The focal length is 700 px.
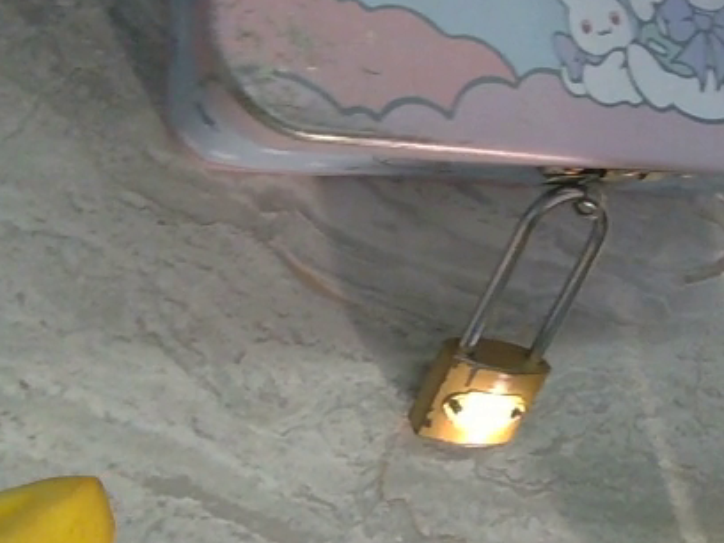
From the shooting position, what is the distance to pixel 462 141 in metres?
0.104

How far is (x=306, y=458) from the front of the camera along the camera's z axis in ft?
0.574

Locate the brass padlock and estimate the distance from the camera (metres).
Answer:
[478, 396], 0.171 metres

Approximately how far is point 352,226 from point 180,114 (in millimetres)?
49

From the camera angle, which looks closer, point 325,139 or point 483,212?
point 325,139

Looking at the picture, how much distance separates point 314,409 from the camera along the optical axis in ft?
0.575

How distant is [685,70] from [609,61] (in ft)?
0.059

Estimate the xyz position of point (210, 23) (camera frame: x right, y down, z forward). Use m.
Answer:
(-0.019, -0.032, 0.091)

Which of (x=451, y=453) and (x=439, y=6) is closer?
(x=439, y=6)

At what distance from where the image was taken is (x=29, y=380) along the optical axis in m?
0.152

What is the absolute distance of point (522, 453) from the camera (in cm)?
19.9

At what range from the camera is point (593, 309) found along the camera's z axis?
206mm

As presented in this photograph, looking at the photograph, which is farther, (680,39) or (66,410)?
(66,410)

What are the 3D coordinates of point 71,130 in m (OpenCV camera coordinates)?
(-0.062, -0.030, 0.153)

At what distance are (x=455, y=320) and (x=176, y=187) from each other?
0.079 meters

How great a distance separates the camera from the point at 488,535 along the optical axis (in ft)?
0.641

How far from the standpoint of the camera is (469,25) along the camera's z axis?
0.339 ft

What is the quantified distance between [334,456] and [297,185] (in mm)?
68
